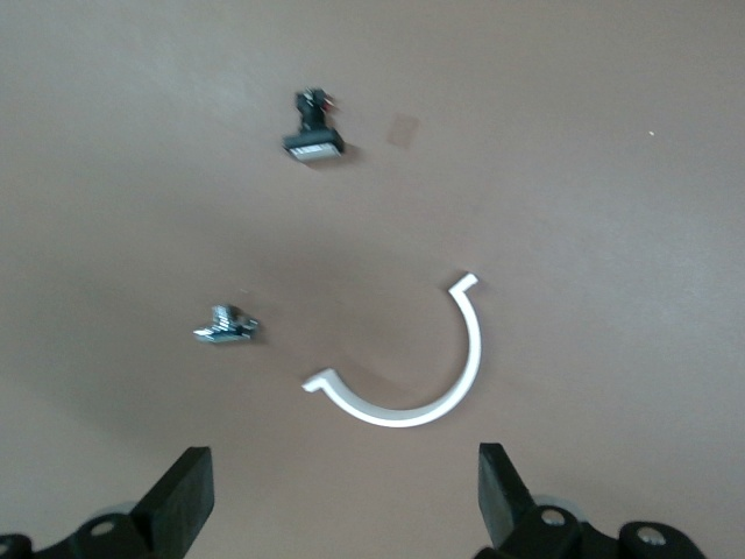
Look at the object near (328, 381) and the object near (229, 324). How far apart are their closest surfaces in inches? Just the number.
2.7
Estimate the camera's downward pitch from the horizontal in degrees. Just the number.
79
